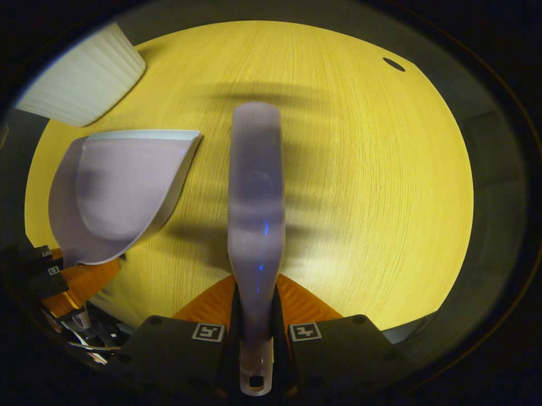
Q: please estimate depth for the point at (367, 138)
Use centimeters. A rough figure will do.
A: About 15 centimeters from the camera.
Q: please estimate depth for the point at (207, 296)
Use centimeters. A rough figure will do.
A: About 10 centimeters from the camera.
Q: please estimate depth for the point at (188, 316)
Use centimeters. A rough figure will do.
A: About 7 centimeters from the camera.
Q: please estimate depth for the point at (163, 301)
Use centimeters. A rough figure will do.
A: About 14 centimeters from the camera.
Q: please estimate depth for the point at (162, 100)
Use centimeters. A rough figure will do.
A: About 15 centimeters from the camera.
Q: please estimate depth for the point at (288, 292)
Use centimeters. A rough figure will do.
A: About 11 centimeters from the camera.
